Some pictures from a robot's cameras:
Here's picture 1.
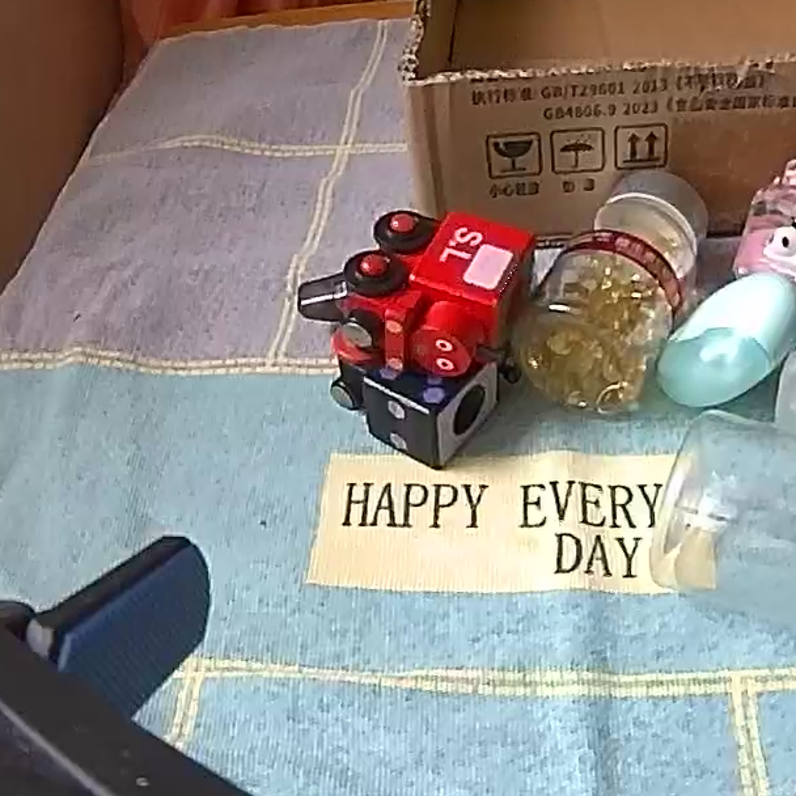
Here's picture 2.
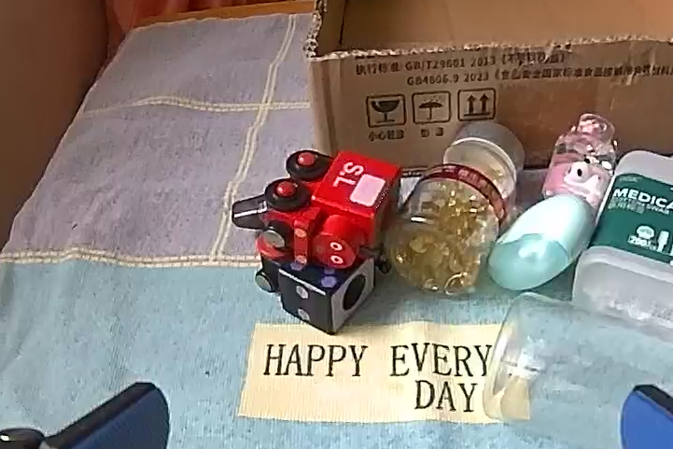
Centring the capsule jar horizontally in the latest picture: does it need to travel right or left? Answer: left
